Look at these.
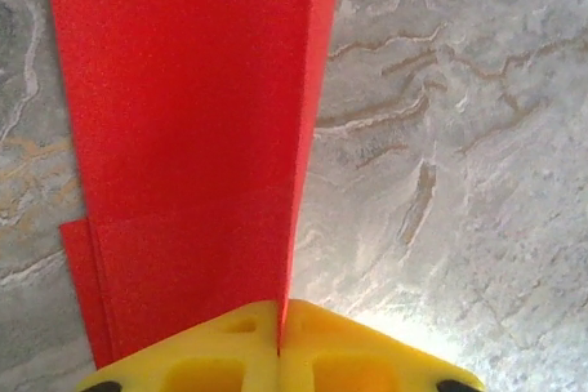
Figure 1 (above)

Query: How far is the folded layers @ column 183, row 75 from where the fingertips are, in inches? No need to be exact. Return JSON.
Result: {"estimate_in": 2}
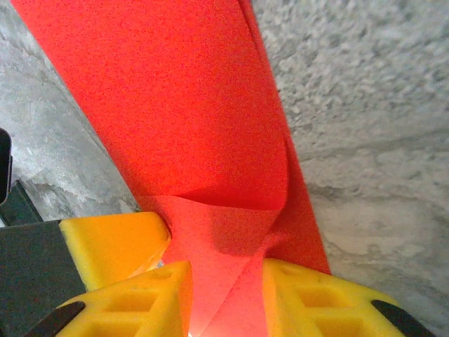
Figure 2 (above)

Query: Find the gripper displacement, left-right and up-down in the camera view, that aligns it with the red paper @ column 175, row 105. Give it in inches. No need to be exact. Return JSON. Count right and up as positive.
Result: {"right_in": -1, "up_in": 2}
